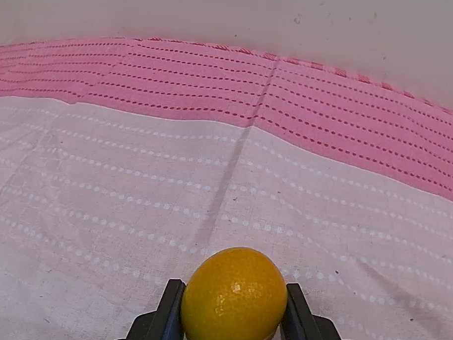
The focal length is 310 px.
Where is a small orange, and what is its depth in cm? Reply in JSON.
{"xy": [235, 296], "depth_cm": 9.3}
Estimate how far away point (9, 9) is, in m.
0.277
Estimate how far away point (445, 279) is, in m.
0.139
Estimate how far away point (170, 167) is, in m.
0.171
